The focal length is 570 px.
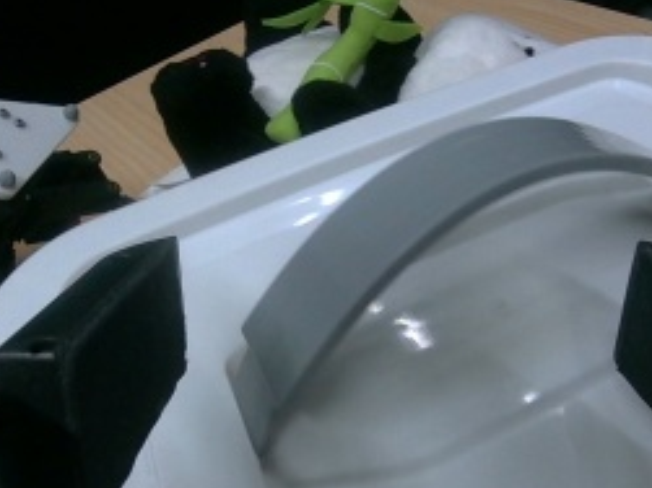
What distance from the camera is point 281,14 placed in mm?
303

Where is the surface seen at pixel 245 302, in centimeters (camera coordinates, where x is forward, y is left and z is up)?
(16.0, 2.3, -1.6)

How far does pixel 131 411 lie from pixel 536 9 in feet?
1.732

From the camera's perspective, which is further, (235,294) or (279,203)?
(279,203)

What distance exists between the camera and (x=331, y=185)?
186 millimetres

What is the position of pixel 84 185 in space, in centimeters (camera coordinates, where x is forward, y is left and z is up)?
(31.1, 13.1, 3.2)

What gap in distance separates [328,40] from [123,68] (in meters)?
0.410

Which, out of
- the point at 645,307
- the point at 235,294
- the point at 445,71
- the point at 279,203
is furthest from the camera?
the point at 445,71

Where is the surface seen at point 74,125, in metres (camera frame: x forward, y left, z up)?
(0.262, 0.115, 0.054)

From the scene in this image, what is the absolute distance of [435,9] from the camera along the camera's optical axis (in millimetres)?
528

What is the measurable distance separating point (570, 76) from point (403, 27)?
0.108m

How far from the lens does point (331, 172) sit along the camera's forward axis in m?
0.186

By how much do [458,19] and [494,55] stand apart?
0.032 metres

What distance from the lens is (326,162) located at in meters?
0.185

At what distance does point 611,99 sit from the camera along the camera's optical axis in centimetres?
18.6

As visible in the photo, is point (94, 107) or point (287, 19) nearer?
point (287, 19)

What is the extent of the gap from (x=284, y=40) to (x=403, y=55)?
71 millimetres

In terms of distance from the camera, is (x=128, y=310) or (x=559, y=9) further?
(x=559, y=9)

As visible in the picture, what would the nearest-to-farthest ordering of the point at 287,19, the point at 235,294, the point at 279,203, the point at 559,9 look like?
the point at 235,294
the point at 279,203
the point at 287,19
the point at 559,9

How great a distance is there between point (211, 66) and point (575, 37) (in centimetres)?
33.7

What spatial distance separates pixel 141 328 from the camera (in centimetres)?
7.8

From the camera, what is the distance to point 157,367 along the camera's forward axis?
82 millimetres

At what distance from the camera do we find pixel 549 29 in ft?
1.533
